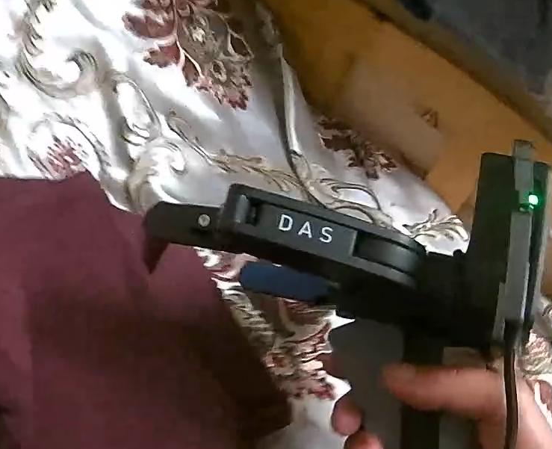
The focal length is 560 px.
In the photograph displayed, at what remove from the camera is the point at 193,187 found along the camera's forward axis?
445 mm

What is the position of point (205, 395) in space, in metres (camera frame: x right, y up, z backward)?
(-0.042, -0.103, -0.324)

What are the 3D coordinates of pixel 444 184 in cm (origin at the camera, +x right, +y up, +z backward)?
(17.7, 4.7, -57.0)

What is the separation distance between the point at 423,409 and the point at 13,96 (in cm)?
39.1

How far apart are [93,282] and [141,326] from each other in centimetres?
4.4

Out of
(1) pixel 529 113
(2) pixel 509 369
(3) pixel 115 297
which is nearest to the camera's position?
(2) pixel 509 369

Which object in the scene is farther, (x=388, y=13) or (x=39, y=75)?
(x=388, y=13)

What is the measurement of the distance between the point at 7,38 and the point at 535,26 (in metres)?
0.452

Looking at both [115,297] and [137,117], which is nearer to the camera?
[115,297]

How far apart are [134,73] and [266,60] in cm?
16.5

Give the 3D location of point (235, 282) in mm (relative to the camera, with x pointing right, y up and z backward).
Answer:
(-30, -43, -414)

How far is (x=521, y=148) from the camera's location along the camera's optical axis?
0.221m

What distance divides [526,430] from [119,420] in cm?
21.3

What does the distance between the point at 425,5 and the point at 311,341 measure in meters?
0.317

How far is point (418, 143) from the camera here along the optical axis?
57.9 cm

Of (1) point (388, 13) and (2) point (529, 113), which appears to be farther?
(1) point (388, 13)

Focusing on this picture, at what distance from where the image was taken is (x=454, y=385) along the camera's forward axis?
22.2cm

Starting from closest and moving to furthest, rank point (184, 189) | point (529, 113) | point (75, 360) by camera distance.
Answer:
point (75, 360), point (184, 189), point (529, 113)

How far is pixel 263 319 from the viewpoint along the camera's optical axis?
401 mm

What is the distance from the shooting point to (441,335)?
9.34 inches

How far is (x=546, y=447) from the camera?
0.674 ft

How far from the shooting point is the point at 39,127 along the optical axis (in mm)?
426

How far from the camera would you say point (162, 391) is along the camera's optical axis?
1.031 ft
